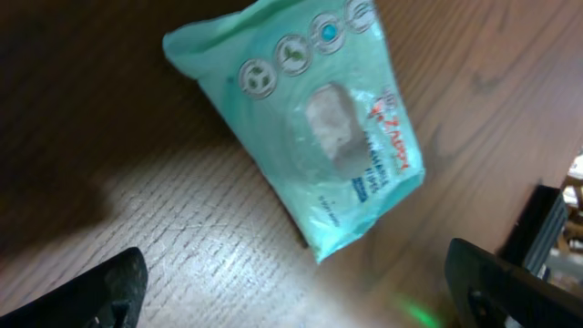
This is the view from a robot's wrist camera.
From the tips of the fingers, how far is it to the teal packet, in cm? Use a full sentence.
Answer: The gap from the gripper tips to the teal packet is around 5.7 cm.
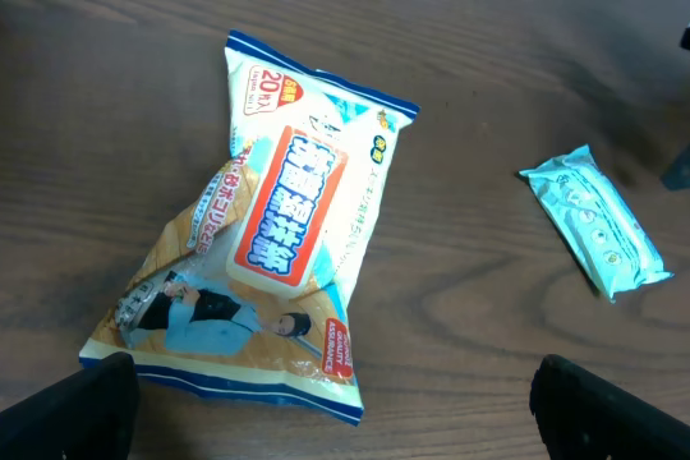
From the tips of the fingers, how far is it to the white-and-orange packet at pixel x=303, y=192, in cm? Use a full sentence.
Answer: The gap from the gripper tips to the white-and-orange packet at pixel x=303, y=192 is around 14.9 cm.
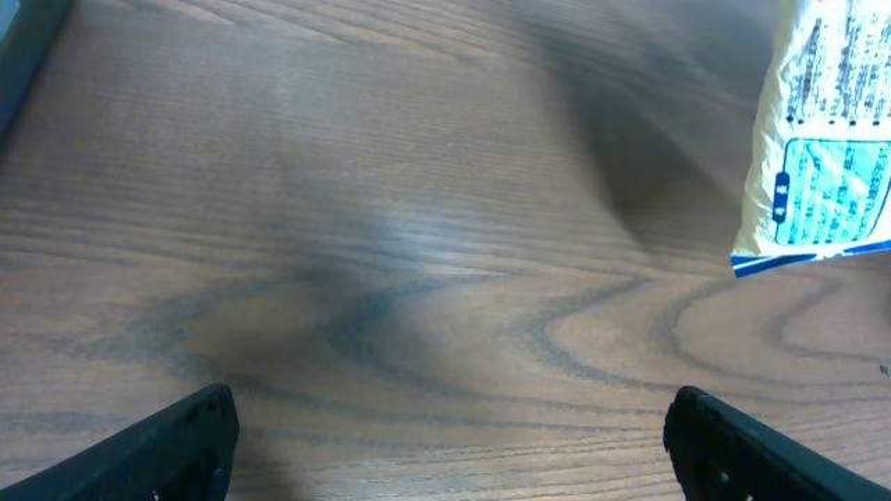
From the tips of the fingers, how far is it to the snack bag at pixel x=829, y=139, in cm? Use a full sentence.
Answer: The gap from the gripper tips to the snack bag at pixel x=829, y=139 is around 22.8 cm.
